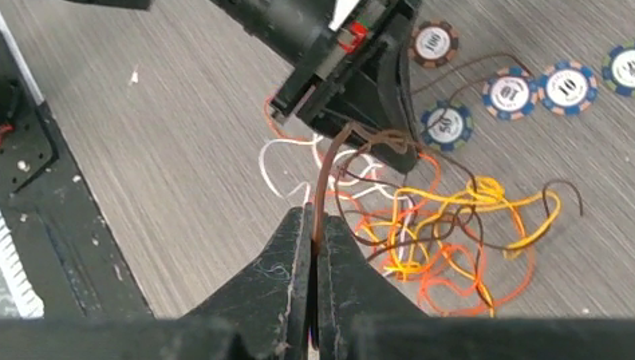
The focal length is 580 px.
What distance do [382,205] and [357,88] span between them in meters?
0.14

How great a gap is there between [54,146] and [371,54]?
1.342ft

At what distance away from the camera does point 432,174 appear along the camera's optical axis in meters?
0.45

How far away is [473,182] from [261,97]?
200 millimetres

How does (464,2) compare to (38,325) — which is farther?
(464,2)

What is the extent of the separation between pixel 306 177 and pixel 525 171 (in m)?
0.17

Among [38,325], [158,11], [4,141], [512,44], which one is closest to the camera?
[38,325]

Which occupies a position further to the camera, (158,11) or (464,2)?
(158,11)

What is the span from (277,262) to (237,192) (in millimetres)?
406

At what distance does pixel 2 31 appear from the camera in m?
0.66

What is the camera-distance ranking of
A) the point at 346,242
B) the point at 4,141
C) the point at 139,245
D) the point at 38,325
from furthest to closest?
the point at 4,141 > the point at 139,245 > the point at 346,242 > the point at 38,325

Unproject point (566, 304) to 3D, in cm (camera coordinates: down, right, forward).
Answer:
(8.5, 17.0, 39.6)

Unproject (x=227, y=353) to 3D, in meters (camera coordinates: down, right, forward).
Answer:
(0.012, -0.006, 0.040)

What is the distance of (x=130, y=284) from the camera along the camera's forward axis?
21.00 inches

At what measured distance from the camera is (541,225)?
0.41 metres

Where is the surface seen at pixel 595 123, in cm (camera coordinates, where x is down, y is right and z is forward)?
(-4.0, 19.8, 40.7)

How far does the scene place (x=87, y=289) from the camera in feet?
1.80

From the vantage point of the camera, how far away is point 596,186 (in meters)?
0.40

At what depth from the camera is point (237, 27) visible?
537 millimetres

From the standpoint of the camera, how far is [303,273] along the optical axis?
103mm

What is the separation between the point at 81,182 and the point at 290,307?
0.54 meters

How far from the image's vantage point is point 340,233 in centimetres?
12.5
